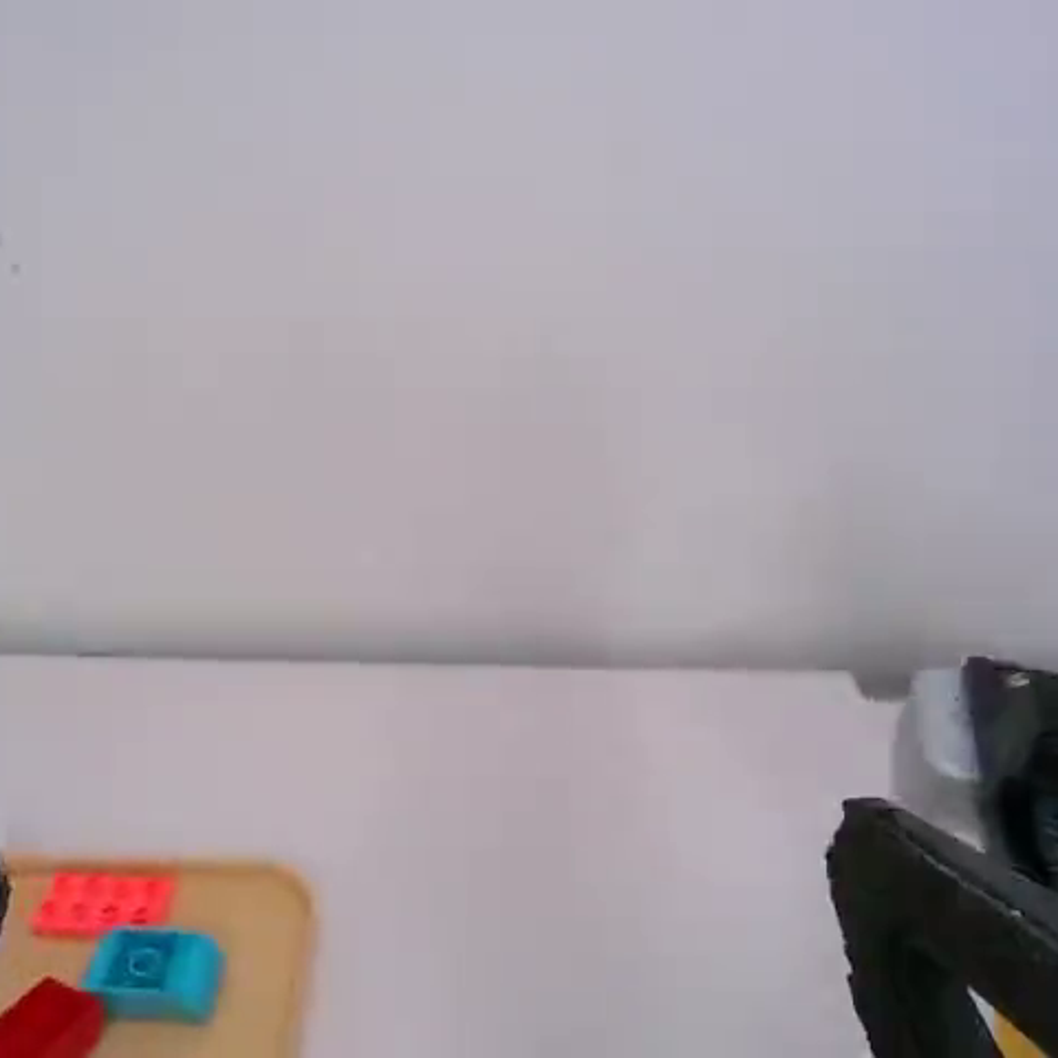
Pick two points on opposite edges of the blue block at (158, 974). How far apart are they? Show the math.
True size: about 6.0 cm
Edge pixels: (87, 970), (222, 978)
Apparent size = sqrt((222 - 87)^2 + (978 - 970)^2) = 135 px
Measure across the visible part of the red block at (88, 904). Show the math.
True size: about 6.6 cm
Edge pixels: (40, 904), (168, 904)
Apparent size = 168 - 40 = 128 px
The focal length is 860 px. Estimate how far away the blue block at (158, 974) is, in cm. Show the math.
Depth = focal length * true size / apparent size = 860 * 6.0 / 135 = 38.2 cm
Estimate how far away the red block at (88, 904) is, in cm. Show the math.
Depth = focal length * true size / apparent size = 860 * 6.6 / 128 = 44.3 cm
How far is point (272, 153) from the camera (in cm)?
48.2
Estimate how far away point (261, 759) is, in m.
0.533
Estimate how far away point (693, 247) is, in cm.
48.5
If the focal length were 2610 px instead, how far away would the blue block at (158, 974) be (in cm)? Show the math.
Depth = focal length * true size / apparent size = 2610 * 6.0 / 135 = 116.0 cm
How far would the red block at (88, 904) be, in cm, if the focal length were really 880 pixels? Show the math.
Depth = focal length * true size / apparent size = 880 * 6.6 / 128 = 45.4 cm
